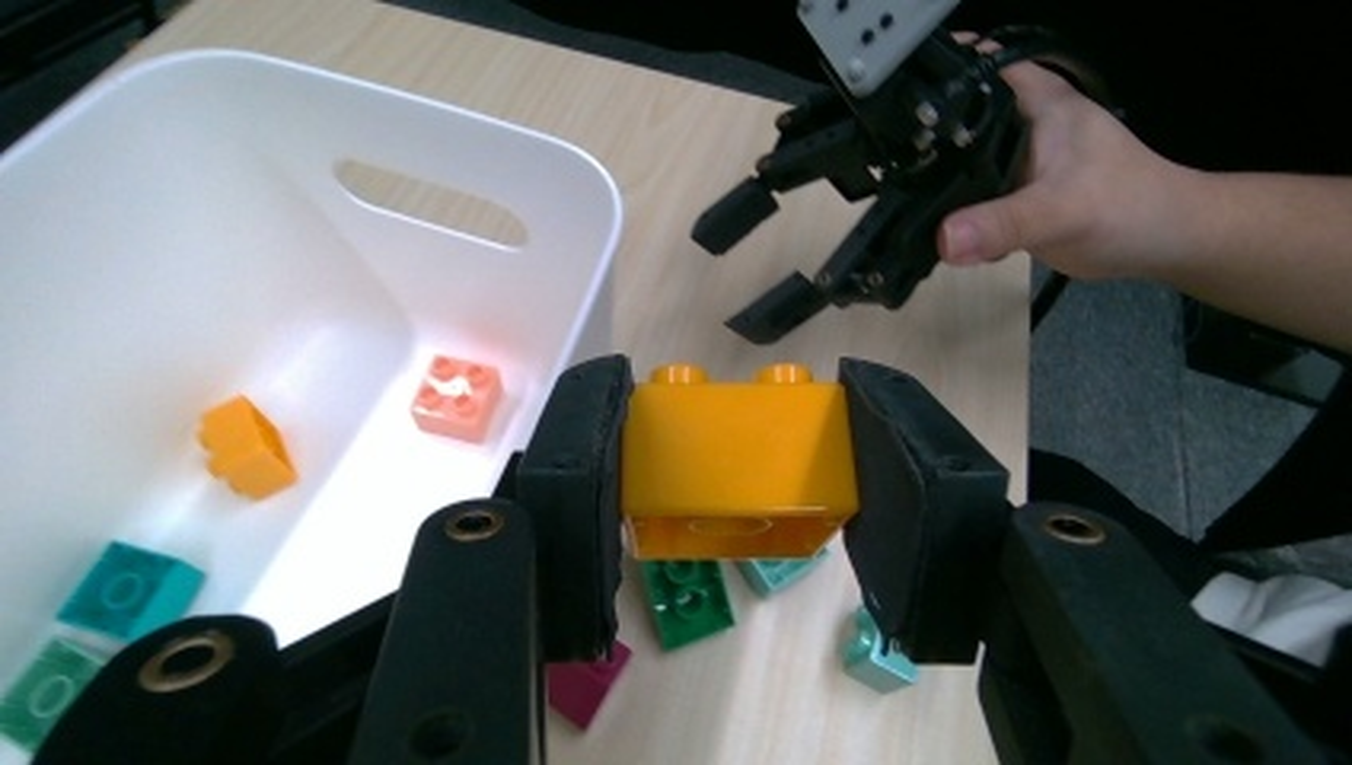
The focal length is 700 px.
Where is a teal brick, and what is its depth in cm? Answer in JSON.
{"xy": [132, 597], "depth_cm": 25.7}
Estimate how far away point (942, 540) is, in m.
0.07
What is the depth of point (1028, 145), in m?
0.26
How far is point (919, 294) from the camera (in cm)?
40.3
